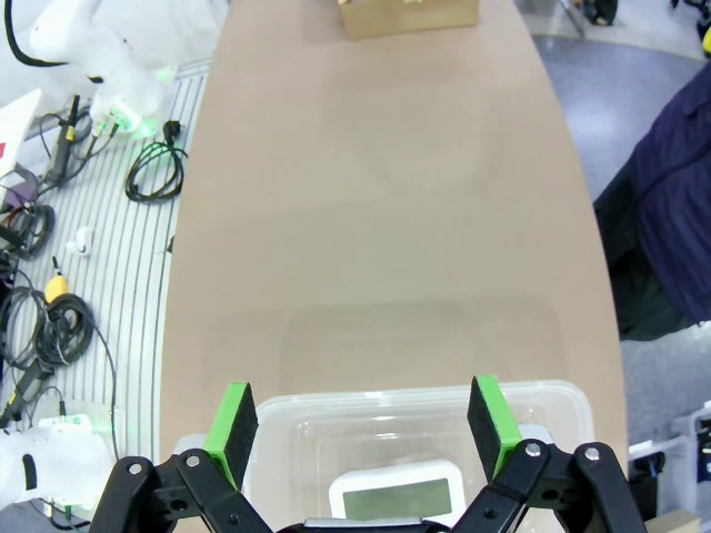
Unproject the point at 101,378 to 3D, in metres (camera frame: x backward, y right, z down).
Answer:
(-0.645, -0.482, 0.195)

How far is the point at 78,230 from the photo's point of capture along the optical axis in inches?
30.14

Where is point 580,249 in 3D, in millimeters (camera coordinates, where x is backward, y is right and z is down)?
(-471, 292, -34)

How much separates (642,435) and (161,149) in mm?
1705

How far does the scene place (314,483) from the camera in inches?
16.95

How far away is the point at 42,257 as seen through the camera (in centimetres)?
76.2

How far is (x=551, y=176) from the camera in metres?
0.508

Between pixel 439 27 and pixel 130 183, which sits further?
pixel 130 183

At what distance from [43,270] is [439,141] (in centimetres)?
89.1

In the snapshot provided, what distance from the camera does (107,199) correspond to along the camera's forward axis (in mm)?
778

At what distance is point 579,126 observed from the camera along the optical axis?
5.100 feet

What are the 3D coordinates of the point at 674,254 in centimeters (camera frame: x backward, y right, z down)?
(-48.3, 48.9, -3.1)

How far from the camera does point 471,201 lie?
1.679ft

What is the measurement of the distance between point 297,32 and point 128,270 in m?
0.563

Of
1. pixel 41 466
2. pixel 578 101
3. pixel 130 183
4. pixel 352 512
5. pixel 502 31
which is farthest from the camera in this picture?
pixel 578 101

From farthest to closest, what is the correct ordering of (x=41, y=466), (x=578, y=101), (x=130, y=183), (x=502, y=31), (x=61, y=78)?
1. (x=61, y=78)
2. (x=578, y=101)
3. (x=130, y=183)
4. (x=502, y=31)
5. (x=41, y=466)

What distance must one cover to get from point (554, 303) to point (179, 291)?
49.6 centimetres

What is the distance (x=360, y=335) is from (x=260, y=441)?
170 millimetres

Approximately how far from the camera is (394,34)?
0.631 m

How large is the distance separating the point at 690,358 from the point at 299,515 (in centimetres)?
154.5

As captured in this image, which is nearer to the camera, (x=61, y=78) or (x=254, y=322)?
(x=254, y=322)

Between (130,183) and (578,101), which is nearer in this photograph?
(130,183)

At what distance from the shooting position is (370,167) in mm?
548
